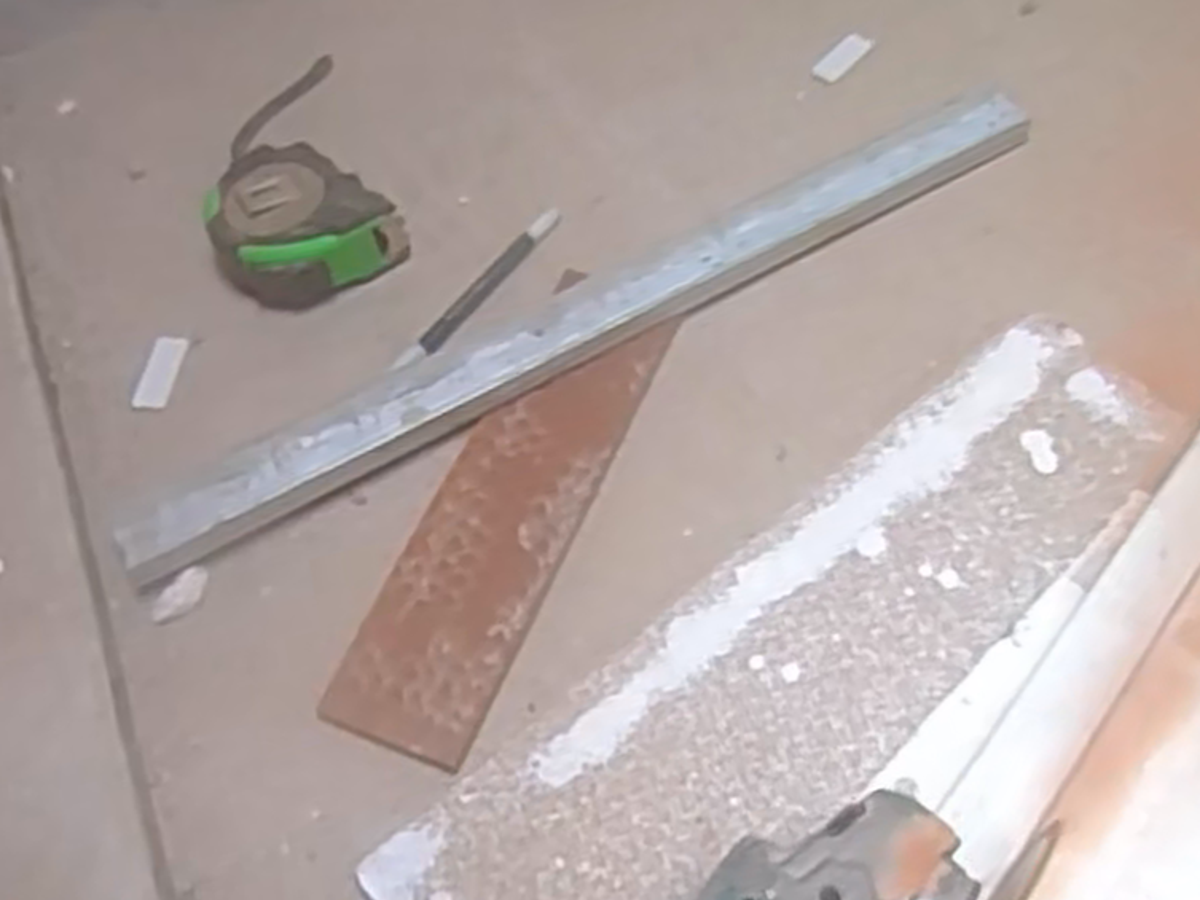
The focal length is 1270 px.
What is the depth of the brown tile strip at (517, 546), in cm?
58.1
